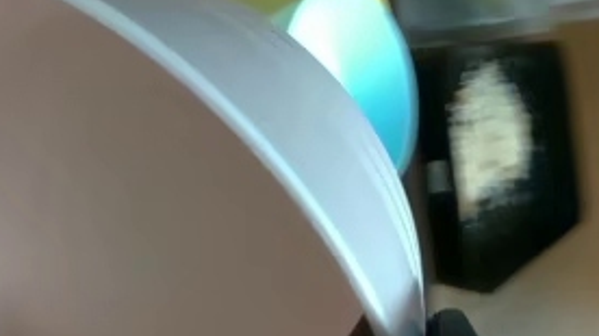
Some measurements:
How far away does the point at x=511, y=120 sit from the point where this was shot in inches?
Approx. 26.0 inches
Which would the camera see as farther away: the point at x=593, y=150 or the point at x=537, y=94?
The point at x=593, y=150
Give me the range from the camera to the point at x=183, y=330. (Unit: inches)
Approx. 5.3 inches
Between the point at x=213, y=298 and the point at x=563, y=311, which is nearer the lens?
The point at x=213, y=298
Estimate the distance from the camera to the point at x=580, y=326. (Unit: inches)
Approx. 30.6 inches
